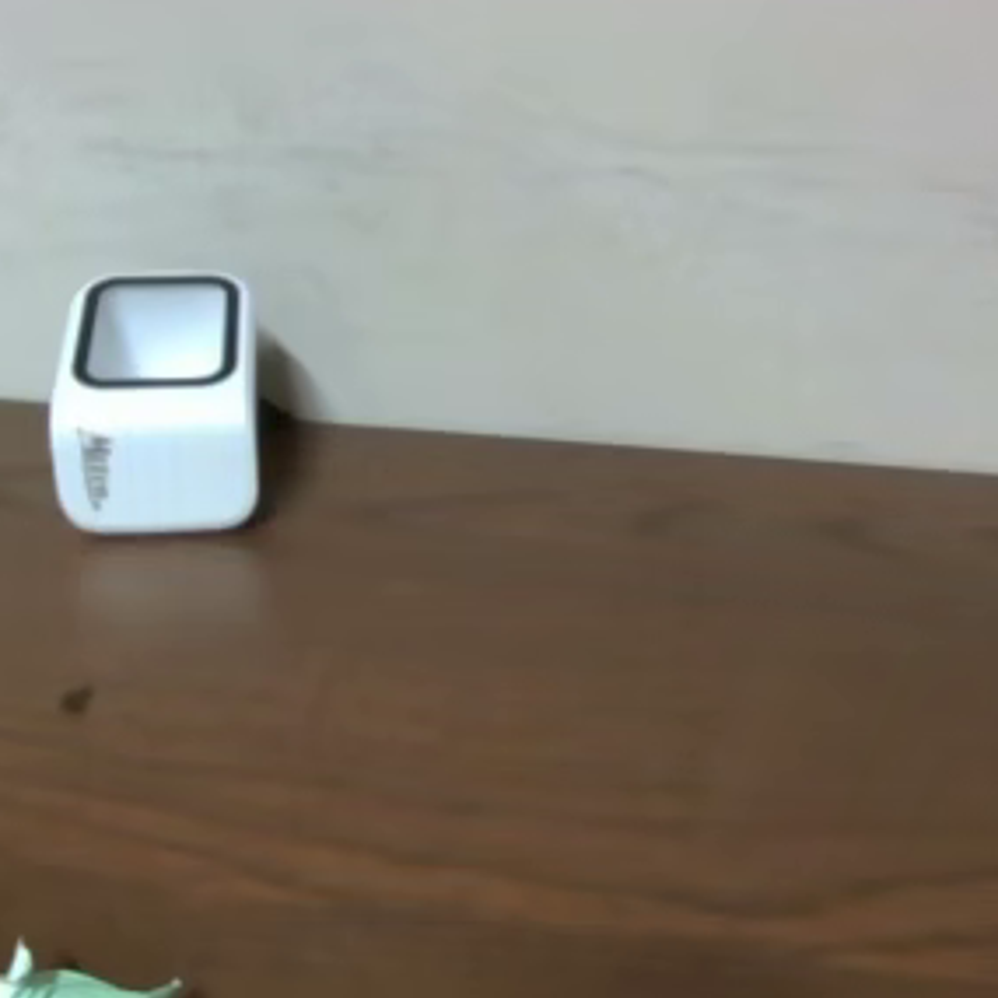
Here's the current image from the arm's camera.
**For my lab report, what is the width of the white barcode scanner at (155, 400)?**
Around 8.8 centimeters, I'd say.

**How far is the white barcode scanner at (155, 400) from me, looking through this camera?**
Looks like 48.8 centimeters.

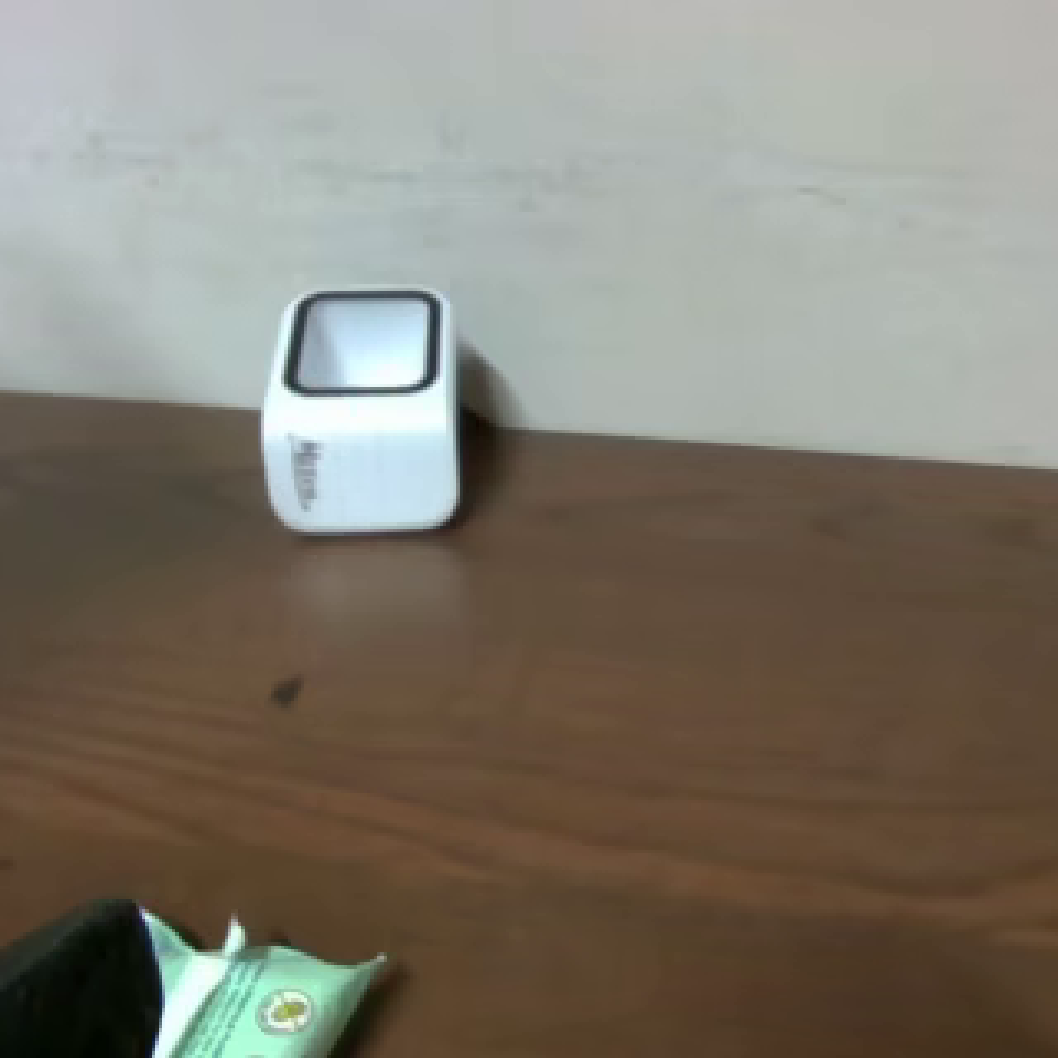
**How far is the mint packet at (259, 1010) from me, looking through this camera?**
Looks like 25.4 centimeters.

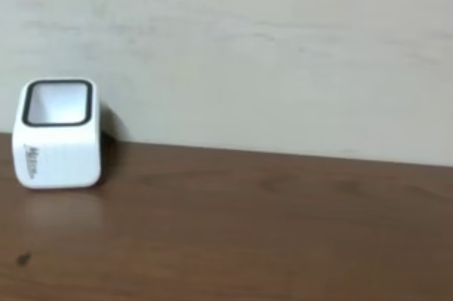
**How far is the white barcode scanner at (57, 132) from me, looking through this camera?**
Looks like 48.7 centimeters.

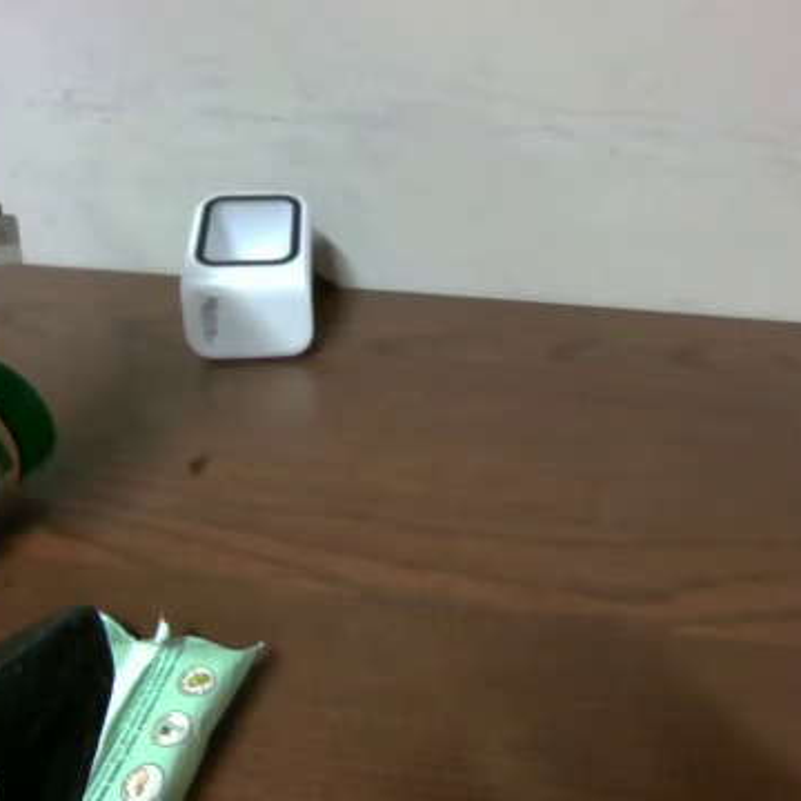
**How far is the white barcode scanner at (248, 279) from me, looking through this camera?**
Looks like 48.5 centimeters.

